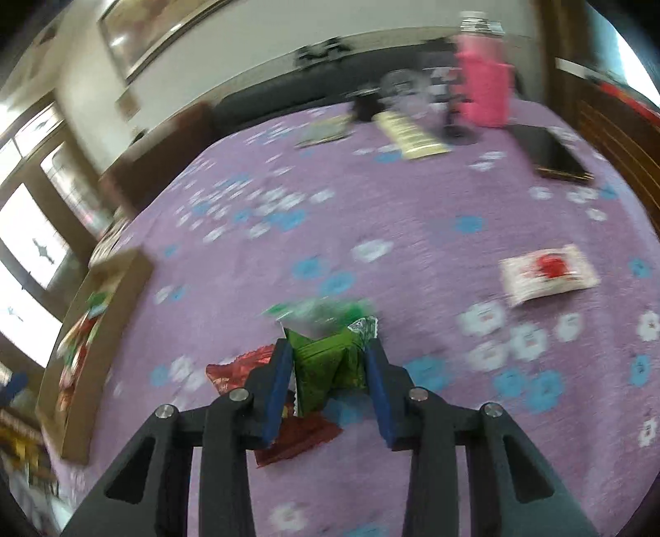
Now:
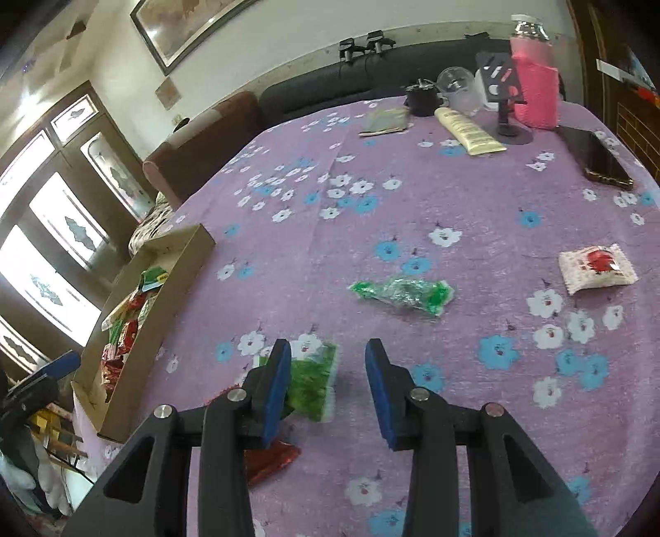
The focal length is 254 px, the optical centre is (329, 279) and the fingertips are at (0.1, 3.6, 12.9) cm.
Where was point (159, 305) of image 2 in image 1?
[102, 331]
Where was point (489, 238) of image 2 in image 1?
[419, 248]
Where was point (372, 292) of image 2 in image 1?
[287, 314]
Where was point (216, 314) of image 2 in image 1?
[153, 339]
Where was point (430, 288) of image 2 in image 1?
[344, 309]
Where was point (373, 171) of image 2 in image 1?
[304, 183]
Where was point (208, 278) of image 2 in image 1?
[146, 302]
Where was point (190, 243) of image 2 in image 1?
[129, 268]
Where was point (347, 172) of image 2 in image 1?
[279, 187]
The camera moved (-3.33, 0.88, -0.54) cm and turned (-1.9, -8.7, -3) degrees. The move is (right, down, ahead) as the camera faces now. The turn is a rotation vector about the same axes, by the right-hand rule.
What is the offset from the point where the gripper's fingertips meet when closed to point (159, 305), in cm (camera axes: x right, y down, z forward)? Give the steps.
In image 1: (102, 331)
Lens distortion: too large to triangulate
Estimated depth ≈ 23.8 cm
Right of the camera ≈ -19.2 cm
Down from the camera ≈ 3.0 cm
Offset = (right, down, depth) - fingertips = (-19.2, 3.0, 23.8) - (0.1, 3.6, 12.9) = (-19.3, -0.6, 10.9) cm
Would closing now pinch that exact spot? no
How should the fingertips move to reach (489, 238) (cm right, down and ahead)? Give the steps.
In image 1: (419, 248)
Lens distortion: too large to triangulate
Estimated depth ≈ 17.0 cm
Right of the camera ≈ 12.7 cm
Down from the camera ≈ -3.3 cm
Offset = (right, down, depth) - fingertips = (12.7, -3.3, 17.0) - (0.1, 3.6, 12.9) = (12.6, -6.9, 4.1) cm
Would closing now pinch that exact spot? no
